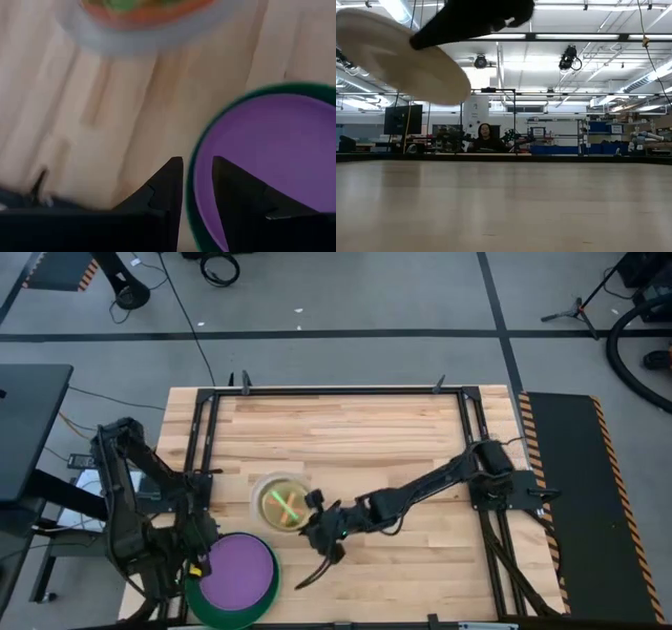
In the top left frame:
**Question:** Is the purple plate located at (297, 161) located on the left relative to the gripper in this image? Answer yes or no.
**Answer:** No

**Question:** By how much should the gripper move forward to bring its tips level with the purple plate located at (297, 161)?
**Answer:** About 12.9 centimeters, forward only.

